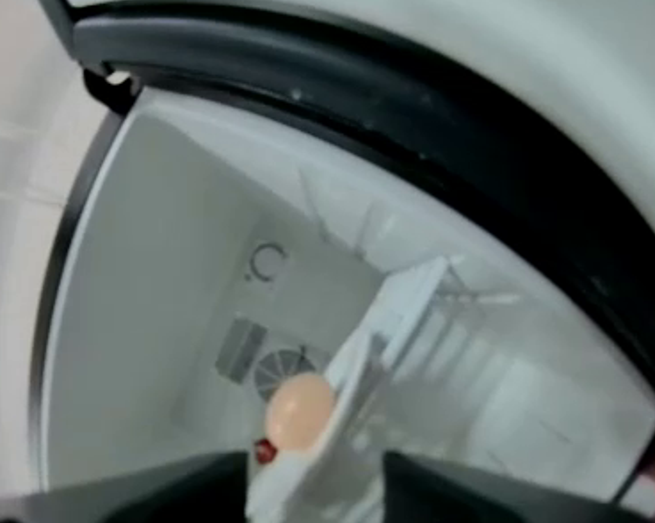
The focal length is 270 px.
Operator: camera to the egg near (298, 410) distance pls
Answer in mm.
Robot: approx. 143 mm
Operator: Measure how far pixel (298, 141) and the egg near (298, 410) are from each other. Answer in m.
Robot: approx. 0.145 m
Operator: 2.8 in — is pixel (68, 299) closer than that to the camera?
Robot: no
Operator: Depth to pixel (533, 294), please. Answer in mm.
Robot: approx. 120 mm
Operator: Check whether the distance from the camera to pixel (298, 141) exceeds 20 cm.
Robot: no
